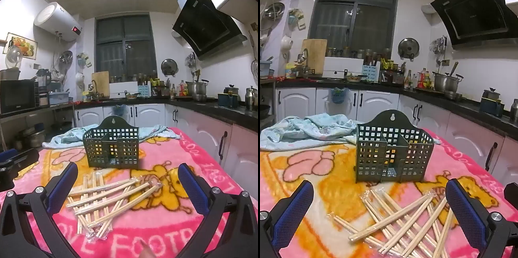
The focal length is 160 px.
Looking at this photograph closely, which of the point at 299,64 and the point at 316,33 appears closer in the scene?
the point at 299,64

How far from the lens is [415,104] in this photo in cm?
129.0

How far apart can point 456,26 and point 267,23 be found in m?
1.999

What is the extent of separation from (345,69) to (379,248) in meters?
1.999

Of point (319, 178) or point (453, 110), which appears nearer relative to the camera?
point (319, 178)

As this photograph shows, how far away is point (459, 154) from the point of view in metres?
0.590

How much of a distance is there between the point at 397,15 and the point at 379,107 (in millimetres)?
1415

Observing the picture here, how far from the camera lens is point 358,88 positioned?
1482 millimetres

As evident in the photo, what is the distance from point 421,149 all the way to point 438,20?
223.3cm

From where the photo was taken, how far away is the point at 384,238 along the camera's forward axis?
0.708 feet

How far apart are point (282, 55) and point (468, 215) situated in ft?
6.784

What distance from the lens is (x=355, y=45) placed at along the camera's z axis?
1.926 m

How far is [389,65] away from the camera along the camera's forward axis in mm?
1939

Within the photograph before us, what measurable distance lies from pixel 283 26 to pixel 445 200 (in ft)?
6.847

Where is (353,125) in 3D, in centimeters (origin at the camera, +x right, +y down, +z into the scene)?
(-14.1, -1.4, 62.3)

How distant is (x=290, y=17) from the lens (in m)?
1.296

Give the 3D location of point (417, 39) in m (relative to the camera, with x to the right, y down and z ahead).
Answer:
(0.409, -1.251, 1.985)

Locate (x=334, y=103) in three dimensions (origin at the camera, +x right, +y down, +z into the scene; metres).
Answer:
(-0.517, -0.247, 1.454)

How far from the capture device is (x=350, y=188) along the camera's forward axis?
0.326m

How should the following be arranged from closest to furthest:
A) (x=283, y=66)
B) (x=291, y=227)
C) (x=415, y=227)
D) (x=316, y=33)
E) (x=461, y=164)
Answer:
1. (x=291, y=227)
2. (x=415, y=227)
3. (x=461, y=164)
4. (x=283, y=66)
5. (x=316, y=33)

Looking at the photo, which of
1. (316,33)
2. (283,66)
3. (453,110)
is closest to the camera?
(453,110)

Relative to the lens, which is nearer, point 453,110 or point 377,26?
point 453,110

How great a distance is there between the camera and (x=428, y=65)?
207.6 cm
